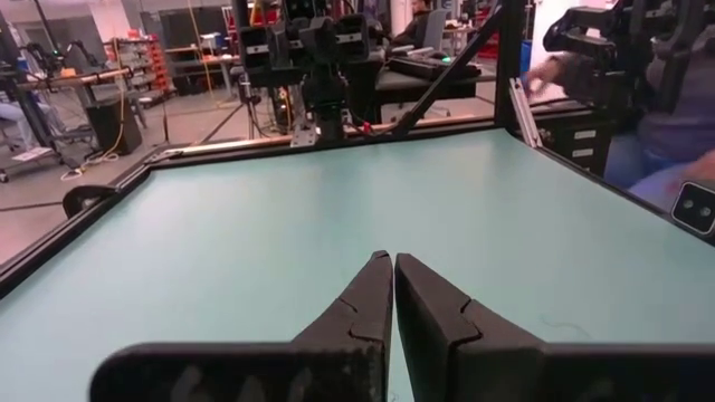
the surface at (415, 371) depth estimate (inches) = 3.2
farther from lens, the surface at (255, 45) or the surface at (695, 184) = surface at (255, 45)
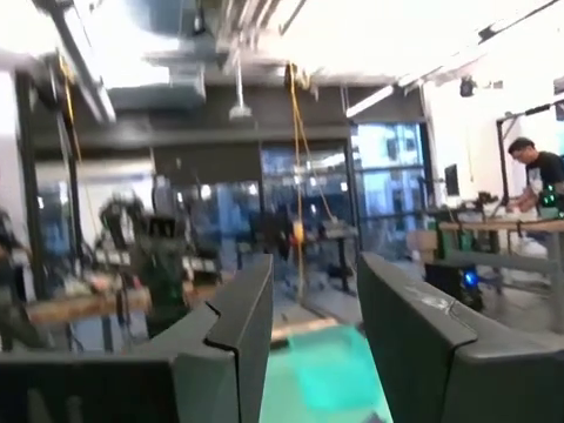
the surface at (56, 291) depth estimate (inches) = 70.2
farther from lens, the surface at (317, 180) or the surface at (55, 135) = surface at (317, 180)
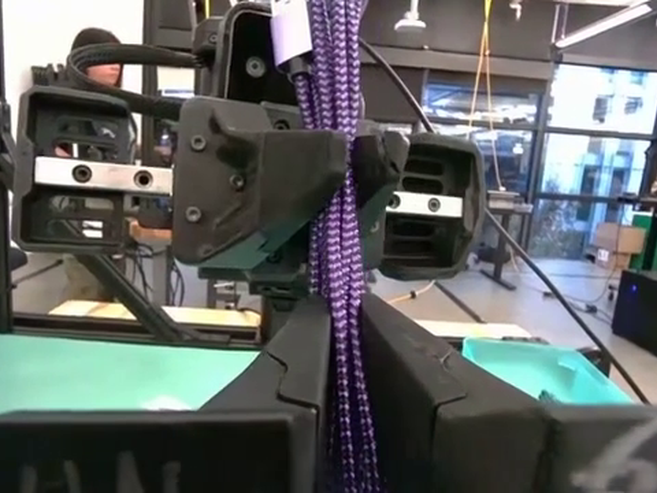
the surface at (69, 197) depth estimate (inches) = 6.2
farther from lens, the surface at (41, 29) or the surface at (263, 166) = surface at (41, 29)
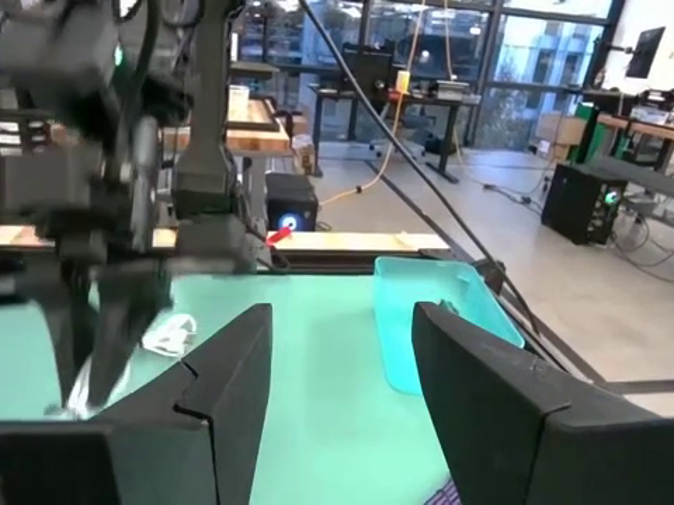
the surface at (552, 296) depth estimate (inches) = 95.6
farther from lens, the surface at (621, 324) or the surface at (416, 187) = surface at (416, 187)
